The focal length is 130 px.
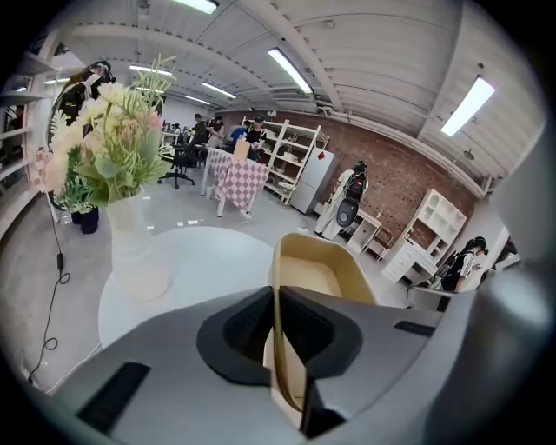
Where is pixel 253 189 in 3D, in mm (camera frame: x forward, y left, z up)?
(1698, 258, 463)

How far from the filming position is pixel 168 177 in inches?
73.43

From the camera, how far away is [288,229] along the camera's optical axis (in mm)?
2086

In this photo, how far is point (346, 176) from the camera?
6.279 feet

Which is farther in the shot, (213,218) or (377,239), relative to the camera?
(377,239)

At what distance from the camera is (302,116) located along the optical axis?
301.4 cm

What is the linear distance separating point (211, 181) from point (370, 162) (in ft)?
11.257

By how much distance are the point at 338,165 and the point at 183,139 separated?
228.74 inches

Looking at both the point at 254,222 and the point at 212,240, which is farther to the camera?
the point at 254,222

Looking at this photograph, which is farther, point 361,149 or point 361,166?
point 361,149

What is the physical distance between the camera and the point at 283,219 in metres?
2.314

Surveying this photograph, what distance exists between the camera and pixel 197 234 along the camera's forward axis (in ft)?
1.215

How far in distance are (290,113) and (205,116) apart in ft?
13.031

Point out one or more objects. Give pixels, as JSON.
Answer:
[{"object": "tan container", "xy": [322, 270]}]

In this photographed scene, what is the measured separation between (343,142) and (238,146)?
8.583ft

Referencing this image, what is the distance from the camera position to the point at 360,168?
1811 millimetres

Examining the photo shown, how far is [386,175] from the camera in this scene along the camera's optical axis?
7.055 ft

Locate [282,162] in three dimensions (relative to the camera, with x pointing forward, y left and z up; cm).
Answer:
(350.9, -28.9, 175.6)
